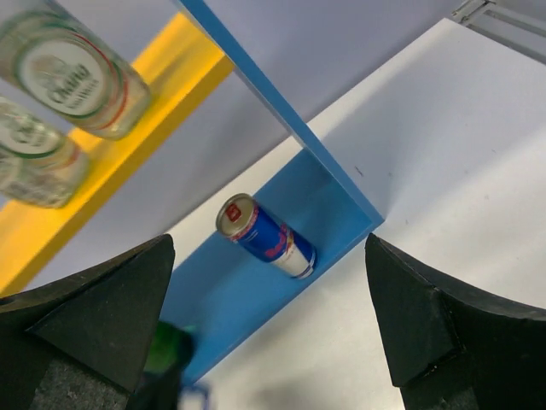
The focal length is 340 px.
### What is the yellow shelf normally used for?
It is used for holding or displaying items.

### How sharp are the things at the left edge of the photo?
Blurry and out of focus

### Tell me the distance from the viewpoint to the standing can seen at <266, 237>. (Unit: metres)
0.349 m

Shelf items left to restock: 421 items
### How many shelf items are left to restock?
There are 421 items left to restock.

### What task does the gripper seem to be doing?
It seems to be reaching towards a shelf to pick up or place a drink can.

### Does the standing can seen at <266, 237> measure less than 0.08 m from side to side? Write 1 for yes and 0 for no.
1

